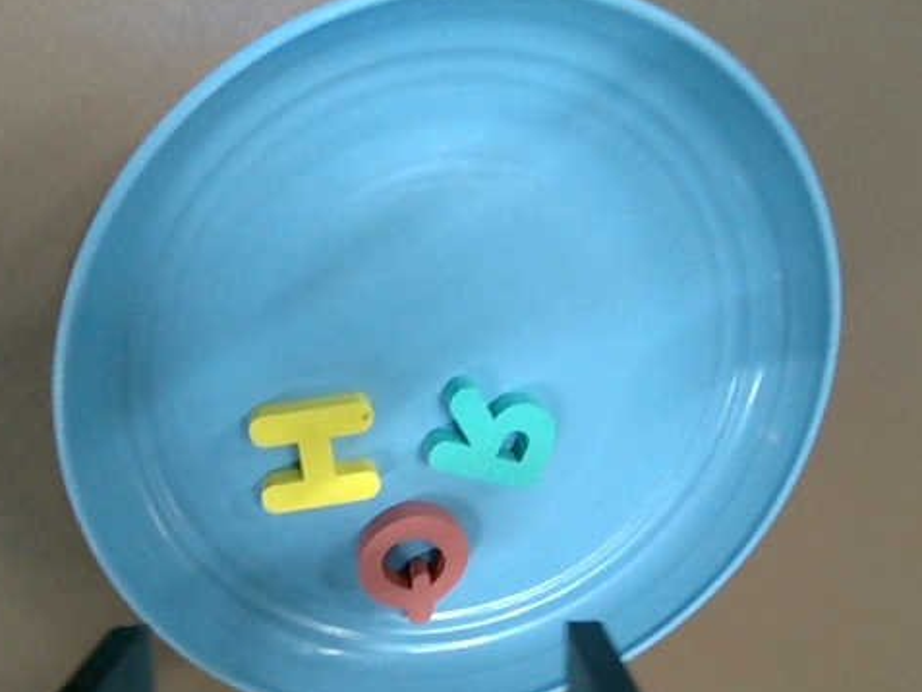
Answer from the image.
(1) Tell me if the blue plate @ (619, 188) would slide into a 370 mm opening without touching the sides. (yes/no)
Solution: yes
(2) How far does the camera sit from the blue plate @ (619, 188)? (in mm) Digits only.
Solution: 191
